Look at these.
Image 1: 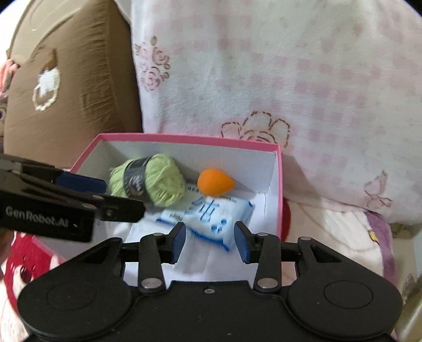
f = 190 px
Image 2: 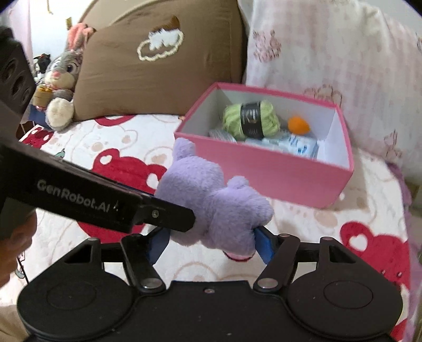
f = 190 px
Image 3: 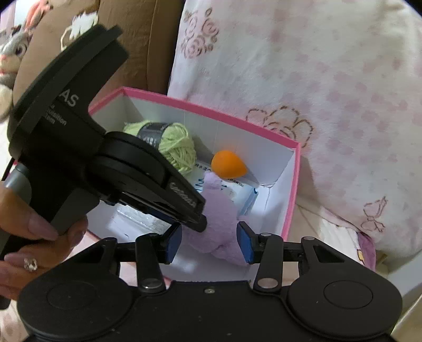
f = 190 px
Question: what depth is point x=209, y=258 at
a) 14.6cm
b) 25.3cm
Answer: b

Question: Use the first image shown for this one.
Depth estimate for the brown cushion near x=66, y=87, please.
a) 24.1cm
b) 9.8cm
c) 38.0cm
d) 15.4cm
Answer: a

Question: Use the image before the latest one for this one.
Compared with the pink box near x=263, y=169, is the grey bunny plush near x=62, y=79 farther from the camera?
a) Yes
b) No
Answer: a

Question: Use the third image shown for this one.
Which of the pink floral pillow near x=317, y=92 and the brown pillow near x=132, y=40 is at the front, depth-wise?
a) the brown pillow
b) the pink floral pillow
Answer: b

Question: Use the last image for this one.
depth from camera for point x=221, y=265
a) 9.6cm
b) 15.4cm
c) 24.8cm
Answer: c

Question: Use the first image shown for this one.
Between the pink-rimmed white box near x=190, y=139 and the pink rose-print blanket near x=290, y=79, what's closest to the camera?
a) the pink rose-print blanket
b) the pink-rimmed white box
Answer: a

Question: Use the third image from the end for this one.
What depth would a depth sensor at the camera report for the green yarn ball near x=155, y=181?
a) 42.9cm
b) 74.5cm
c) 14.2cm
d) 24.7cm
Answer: d

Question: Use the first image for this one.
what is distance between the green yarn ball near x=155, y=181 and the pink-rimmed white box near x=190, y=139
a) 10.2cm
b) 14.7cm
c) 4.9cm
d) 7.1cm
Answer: d

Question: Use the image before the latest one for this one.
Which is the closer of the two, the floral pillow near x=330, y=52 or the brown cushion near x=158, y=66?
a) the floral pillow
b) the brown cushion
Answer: a

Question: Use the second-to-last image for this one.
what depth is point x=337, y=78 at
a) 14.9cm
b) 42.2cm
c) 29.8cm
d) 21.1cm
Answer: c

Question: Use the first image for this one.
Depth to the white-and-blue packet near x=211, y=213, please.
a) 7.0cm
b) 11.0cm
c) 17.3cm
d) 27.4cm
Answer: d

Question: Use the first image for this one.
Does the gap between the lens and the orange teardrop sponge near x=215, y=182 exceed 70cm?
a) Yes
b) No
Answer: b

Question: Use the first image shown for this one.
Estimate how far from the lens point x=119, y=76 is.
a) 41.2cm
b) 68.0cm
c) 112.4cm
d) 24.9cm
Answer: d

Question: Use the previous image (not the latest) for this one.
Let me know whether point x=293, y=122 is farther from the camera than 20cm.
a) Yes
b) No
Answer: a

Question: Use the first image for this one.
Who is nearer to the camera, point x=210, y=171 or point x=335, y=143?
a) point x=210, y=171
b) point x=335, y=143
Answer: b

